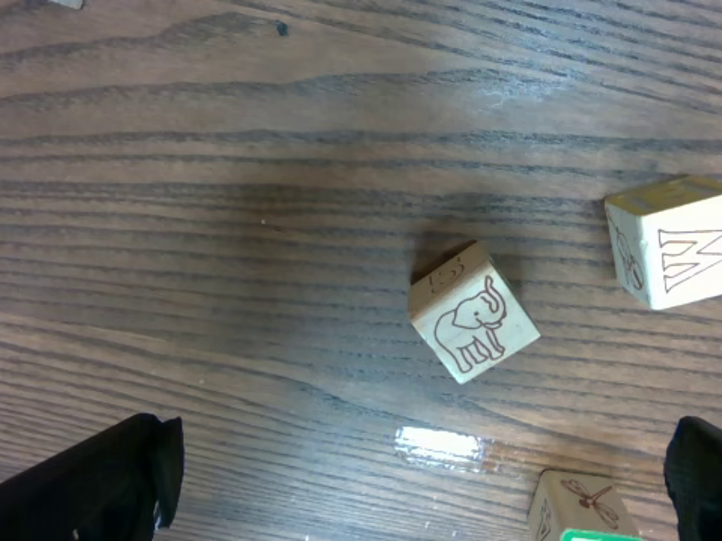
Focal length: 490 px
Operator: How far into the scene is the point at [516, 218], counting from the camera (centimetres)? Reply in plain English.
Robot: About 16.6 cm.
Operator: Along the viewing direction, how far away is the point at [291, 406] (centimetres)? Reply in plain English.
Robot: 19.8 cm or so.
Operator: I want to know how far the point at [187, 477] is from the camera. Measure in centimetres. Reply in plain English.
Robot: Estimated at 21.4 cm.
